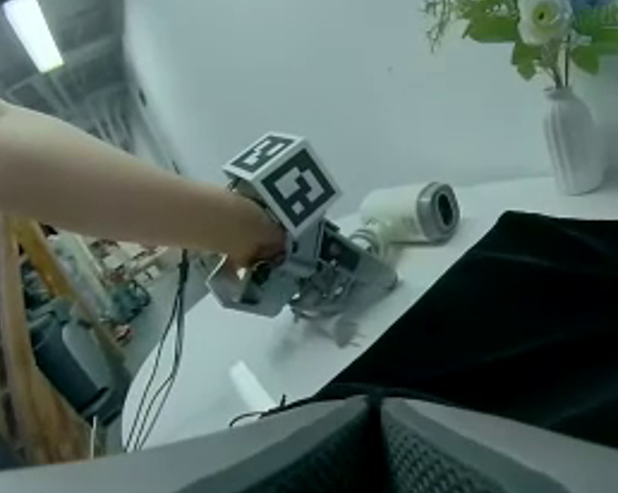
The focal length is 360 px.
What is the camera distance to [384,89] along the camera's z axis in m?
0.618

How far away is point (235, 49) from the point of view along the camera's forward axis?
104.3 cm

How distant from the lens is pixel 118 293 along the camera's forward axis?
11.011 feet

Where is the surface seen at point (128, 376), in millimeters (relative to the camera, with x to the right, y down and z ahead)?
(-1294, 925, 2454)

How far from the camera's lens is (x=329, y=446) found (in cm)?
8.8

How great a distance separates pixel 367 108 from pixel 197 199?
0.494 m

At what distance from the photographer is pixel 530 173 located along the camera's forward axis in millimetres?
449

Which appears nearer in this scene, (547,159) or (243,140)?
(547,159)

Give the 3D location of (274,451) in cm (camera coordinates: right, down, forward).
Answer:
(-0.9, 4.8, 8.0)

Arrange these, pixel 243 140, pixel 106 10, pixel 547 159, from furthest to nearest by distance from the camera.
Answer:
pixel 106 10 → pixel 243 140 → pixel 547 159

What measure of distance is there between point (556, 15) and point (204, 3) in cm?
121.4

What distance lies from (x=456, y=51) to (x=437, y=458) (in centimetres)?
52.9

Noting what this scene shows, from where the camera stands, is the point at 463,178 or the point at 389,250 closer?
the point at 389,250

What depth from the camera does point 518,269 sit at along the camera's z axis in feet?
0.931

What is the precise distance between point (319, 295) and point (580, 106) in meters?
0.360

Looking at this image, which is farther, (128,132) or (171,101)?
(128,132)

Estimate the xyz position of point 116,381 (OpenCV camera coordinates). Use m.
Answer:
(-1.282, 0.892, 2.261)

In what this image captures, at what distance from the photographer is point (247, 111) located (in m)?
1.225

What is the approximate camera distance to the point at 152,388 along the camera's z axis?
473mm

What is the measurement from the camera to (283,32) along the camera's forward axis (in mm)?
786

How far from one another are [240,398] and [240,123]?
3.830 ft

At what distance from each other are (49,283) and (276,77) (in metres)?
2.518

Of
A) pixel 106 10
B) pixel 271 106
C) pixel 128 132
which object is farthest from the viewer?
pixel 128 132
